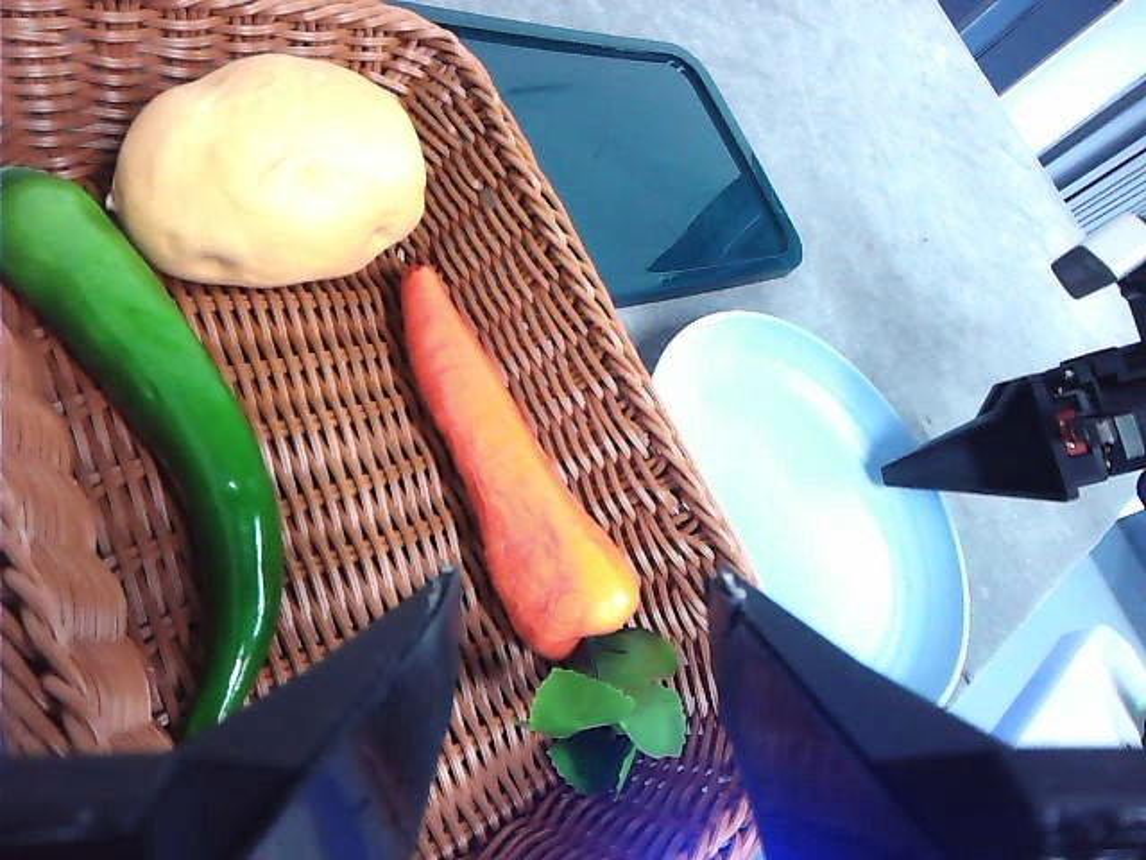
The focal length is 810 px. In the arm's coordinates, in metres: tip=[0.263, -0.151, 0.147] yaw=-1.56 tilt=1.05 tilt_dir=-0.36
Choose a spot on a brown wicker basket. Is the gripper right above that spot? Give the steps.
Brown wicker basket: at (591, 386)
Spot straight below the gripper: (330, 754)
Offset right in the picture: about 0.058 m
Offset up in the picture: about 0.122 m
Picture right, in the arm's axes = (cos(yaw), sin(yaw)) = (cos(-1.56), sin(-1.56)) = (0.011, -1.000)
Picture up, in the arm's axes = (-sin(yaw), cos(yaw)) = (1.000, 0.011)
Move = offset right * picture right + offset up * picture up = 0.058 * (0.011, -1.000) + 0.122 * (1.000, 0.011) = (0.123, -0.057) m
Target = tip + move = (0.263, -0.151) + (0.123, -0.057) = (0.386, -0.208) m
Distance to move = sqrt(0.123^2 + (-0.057)^2) = 0.136 m
Lined up (within 0.02 m)? 0.136 >= 0.02, so no
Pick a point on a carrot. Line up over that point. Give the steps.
Carrot: at (509, 475)
Spot straight below the gripper: (330, 754)
Offset right in the picture: about 0.032 m
Offset up in the picture: about 0.081 m
Picture right, in the arm's axes = (cos(yaw), sin(yaw)) = (cos(-1.56), sin(-1.56)) = (0.011, -1.000)
Picture up, in the arm's axes = (-sin(yaw), cos(yaw)) = (1.000, 0.011)
Move = offset right * picture right + offset up * picture up = 0.032 * (0.011, -1.000) + 0.081 * (1.000, 0.011) = (0.081, -0.031) m
Target = tip + move = (0.263, -0.151) + (0.081, -0.031) = (0.344, -0.182) m
Distance to move = sqrt(0.081^2 + (-0.031)^2) = 0.087 m
Lined up to begin with (within 0.02 m)? 0.087 >= 0.02, so no
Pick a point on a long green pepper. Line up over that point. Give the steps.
Long green pepper: at (162, 414)
Spot straight below the gripper: (330, 754)
Offset right in the picture: about -0.067 m
Offset up in the picture: about 0.072 m
Picture right, in the arm's axes = (cos(yaw), sin(yaw)) = (cos(-1.56), sin(-1.56)) = (0.011, -1.000)
Picture up, in the arm's axes = (-sin(yaw), cos(yaw)) = (1.000, 0.011)
Move = offset right * picture right + offset up * picture up = -0.067 * (0.011, -1.000) + 0.072 * (1.000, 0.011) = (0.071, 0.068) m
Target = tip + move = (0.263, -0.151) + (0.071, 0.068) = (0.334, -0.083) m
Distance to move = sqrt(0.071^2 + 0.068^2) = 0.098 m
Lined up to begin with (within 0.02 m)? 0.098 >= 0.02, so no
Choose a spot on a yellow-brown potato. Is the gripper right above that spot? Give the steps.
Yellow-brown potato: at (271, 171)
Spot straight below the gripper: (330, 754)
Offset right in the picture: about -0.061 m
Offset up in the picture: about 0.136 m
Picture right, in the arm's axes = (cos(yaw), sin(yaw)) = (cos(-1.56), sin(-1.56)) = (0.011, -1.000)
Picture up, in the arm's axes = (-sin(yaw), cos(yaw)) = (1.000, 0.011)
Move = offset right * picture right + offset up * picture up = -0.061 * (0.011, -1.000) + 0.136 * (1.000, 0.011) = (0.135, 0.062) m
Target = tip + move = (0.263, -0.151) + (0.135, 0.062) = (0.398, -0.089) m
Distance to move = sqrt(0.135^2 + 0.062^2) = 0.149 m
Lined up (within 0.02 m)? 0.149 >= 0.02, so no
